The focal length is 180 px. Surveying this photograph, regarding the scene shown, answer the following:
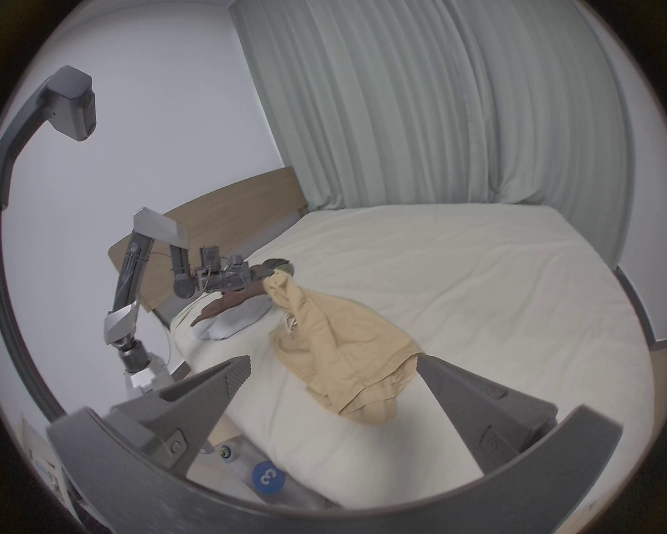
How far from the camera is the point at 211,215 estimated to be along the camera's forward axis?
96.6 cm

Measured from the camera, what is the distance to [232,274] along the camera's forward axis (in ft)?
1.51

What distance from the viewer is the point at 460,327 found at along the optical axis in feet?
1.18

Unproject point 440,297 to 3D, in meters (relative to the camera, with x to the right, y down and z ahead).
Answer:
(0.302, 0.083, 0.457)

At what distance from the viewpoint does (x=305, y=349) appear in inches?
17.70

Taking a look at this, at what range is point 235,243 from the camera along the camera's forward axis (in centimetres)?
111.4

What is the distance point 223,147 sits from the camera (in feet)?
3.35

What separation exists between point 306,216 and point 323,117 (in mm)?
819

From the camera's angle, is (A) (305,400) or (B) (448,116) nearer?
(A) (305,400)

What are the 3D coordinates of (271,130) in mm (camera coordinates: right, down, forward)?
(-534, -1190, 1296)

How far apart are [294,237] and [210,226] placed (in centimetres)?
54.3

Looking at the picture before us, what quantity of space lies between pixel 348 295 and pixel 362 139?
1128 mm

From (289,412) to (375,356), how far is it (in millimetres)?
223

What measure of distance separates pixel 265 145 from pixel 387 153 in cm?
101.3

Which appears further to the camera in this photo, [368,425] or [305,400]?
[305,400]

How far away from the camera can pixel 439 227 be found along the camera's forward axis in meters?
0.80

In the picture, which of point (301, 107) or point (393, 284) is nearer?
point (393, 284)

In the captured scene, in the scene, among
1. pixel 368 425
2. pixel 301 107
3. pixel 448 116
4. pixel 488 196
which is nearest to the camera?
pixel 368 425

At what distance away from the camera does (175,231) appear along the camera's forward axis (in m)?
0.34

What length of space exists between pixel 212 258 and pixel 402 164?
124.2cm

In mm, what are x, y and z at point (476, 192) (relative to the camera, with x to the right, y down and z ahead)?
(934, -488, 927)

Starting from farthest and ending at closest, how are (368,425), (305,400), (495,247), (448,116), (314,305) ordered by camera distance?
(448,116) → (495,247) → (314,305) → (305,400) → (368,425)

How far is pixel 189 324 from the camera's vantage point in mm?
677
